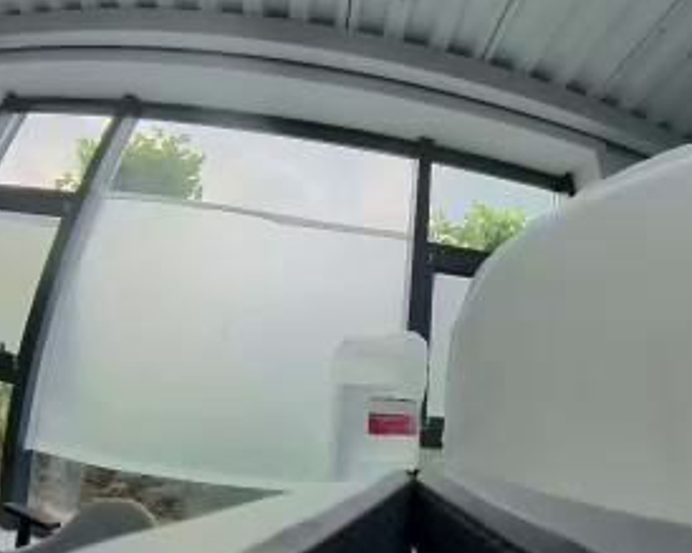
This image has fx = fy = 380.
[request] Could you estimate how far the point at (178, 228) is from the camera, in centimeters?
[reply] Maybe 183.2 centimeters.
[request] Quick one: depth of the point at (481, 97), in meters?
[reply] The camera is 1.810 meters from the point at (481, 97).
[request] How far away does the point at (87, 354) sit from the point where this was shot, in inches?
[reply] Looks like 63.2 inches.
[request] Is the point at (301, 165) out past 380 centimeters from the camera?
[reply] No
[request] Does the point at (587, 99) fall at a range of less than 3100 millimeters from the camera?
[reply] Yes
